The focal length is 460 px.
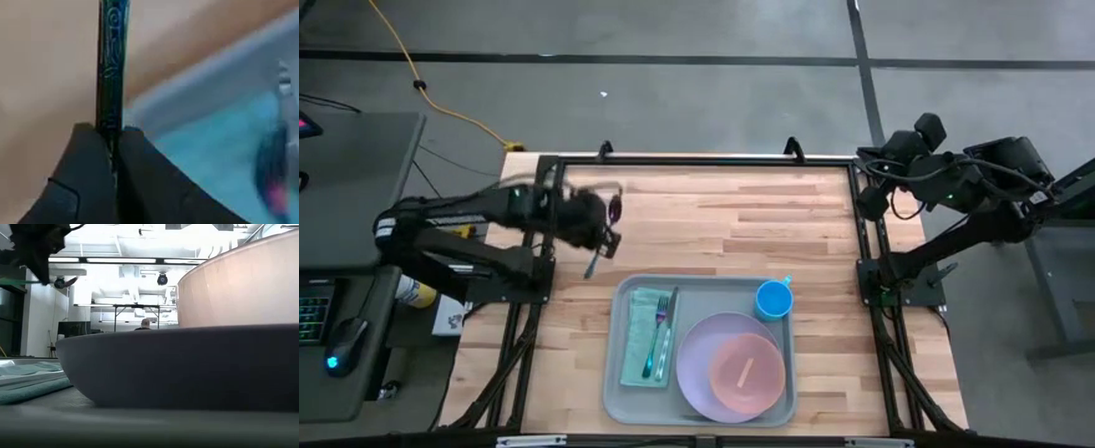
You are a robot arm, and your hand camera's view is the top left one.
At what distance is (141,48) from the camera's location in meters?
0.306

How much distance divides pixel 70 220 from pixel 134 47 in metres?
0.247

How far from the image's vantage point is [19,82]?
278 millimetres

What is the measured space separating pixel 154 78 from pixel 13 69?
0.094m

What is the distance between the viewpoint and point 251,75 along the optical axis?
13.12 inches

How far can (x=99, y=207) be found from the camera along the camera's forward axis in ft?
0.225

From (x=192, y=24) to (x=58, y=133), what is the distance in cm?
11.7

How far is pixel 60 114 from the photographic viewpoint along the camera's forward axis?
290 millimetres

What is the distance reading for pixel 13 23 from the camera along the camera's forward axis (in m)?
0.272

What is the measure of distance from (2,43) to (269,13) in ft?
0.628

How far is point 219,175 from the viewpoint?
33.0 cm

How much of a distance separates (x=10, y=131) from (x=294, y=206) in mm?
213

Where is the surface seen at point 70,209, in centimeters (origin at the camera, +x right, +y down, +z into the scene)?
(-1.2, 1.4, 6.7)

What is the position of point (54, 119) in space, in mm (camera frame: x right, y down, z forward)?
(-61, 5, 289)

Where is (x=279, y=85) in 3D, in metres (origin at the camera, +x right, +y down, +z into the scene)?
(0.092, -0.020, 0.344)

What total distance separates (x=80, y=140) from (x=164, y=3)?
0.230m

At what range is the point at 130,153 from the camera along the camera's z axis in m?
0.092

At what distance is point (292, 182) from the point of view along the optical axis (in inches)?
13.95

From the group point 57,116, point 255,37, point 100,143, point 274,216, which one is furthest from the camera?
point 274,216

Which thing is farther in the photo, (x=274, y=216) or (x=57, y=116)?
(x=274, y=216)

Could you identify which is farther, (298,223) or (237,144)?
(298,223)

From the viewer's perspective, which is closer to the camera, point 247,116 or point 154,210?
point 154,210

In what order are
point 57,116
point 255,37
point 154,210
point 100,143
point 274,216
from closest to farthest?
point 154,210
point 100,143
point 57,116
point 255,37
point 274,216
